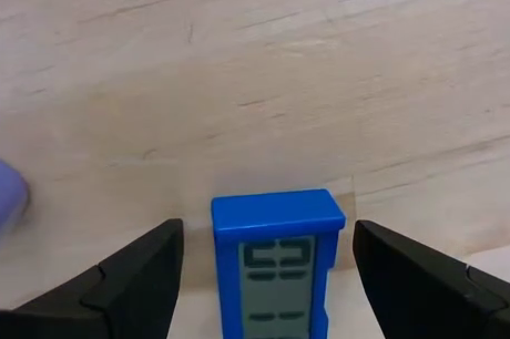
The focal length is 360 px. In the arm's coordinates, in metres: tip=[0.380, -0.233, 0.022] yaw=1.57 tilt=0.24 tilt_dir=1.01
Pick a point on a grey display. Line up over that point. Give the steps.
Grey display: at (277, 276)
Spot straight below the gripper: (267, 236)
Offset right in the picture ≈ 0.000 m
Offset up in the picture ≈ -0.006 m
Picture right, in the arm's axes = (cos(yaw), sin(yaw)) = (cos(1.57), sin(1.57)) = (0.001, 1.000)
Picture up, in the arm's axes = (-sin(yaw), cos(yaw)) = (-1.000, 0.001)
Move = offset right · picture right + offset up · picture up = 0.000 · (0.001, 1.000) + (-0.006) · (-1.000, 0.001) = (0.006, 0.000) m
Goal = tip + move = (0.380, -0.233) + (0.006, 0.000) = (0.386, -0.233) m
Distance to move = √(0.006² + 0.000²) = 0.006 m
Lined up before the move (within 0.02 m)? 0.006 < 0.02, so yes
